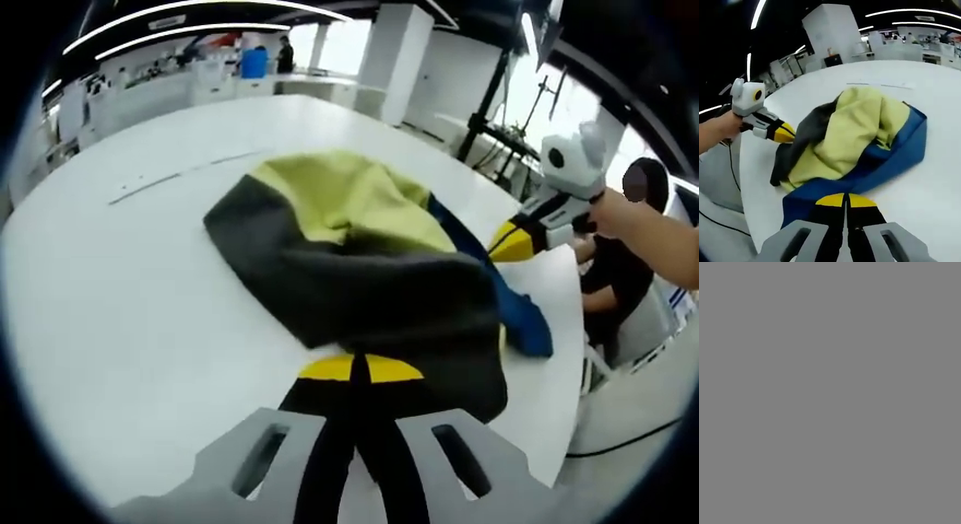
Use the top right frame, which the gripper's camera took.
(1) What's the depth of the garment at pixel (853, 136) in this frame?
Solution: About 0.154 meters
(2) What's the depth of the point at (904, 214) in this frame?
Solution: About 0.085 meters
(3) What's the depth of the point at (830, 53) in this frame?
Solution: About 2.482 meters
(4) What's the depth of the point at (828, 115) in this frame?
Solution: About 0.246 meters
